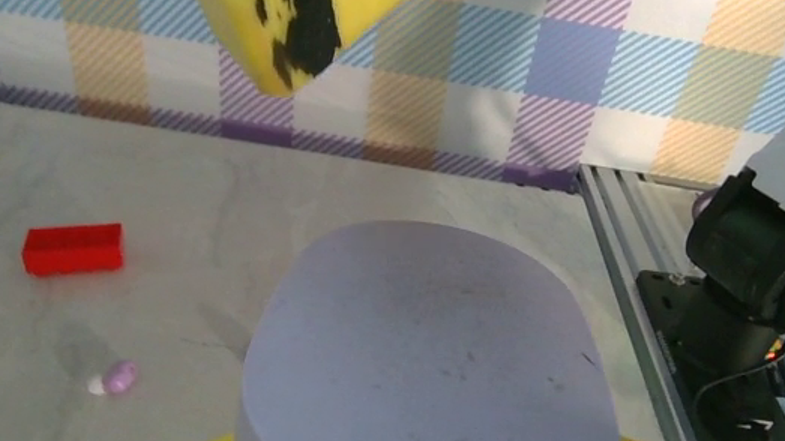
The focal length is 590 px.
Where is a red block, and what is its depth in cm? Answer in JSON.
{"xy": [87, 248], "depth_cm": 43.1}
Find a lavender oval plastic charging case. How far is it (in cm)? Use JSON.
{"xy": [428, 438], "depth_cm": 6.0}
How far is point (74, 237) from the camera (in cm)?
43.6
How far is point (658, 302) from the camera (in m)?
0.496
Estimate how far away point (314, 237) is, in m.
0.520
